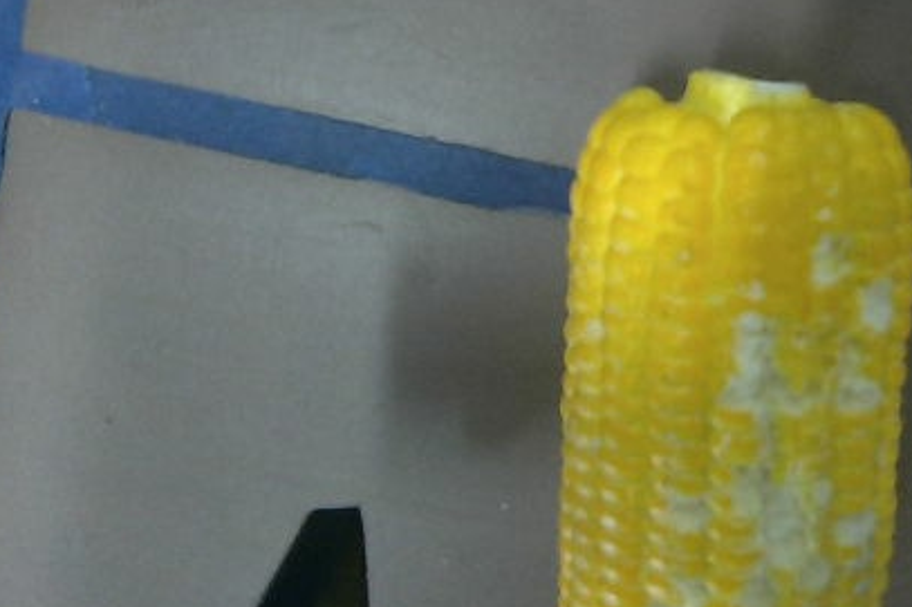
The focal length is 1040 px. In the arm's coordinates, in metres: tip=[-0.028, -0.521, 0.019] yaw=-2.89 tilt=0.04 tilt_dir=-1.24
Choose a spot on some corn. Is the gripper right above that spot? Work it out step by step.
Corn: pixel (745, 213)
Where the gripper would land: (673, 528)
Gap right in the picture ≈ 0.009 m
Gap up in the picture ≈ 0.051 m
Picture right, in the arm's axes = (cos(yaw), sin(yaw)) = (cos(-2.89), sin(-2.89)) = (-0.969, -0.249)
Picture up, in the arm's axes = (-sin(yaw), cos(yaw)) = (0.249, -0.969)
Move = gap right * picture right + gap up * picture up = 0.009 * (-0.969, -0.249) + 0.051 * (0.249, -0.969) = (0.004, -0.052) m
New position = tip + move = (-0.028, -0.521) + (0.004, -0.052) = (-0.024, -0.573) m
Length of the move = sqrt(0.004^2 + (-0.052)^2) = 0.052 m
Lined up (within 0.02 m)? 0.052 >= 0.02, so no
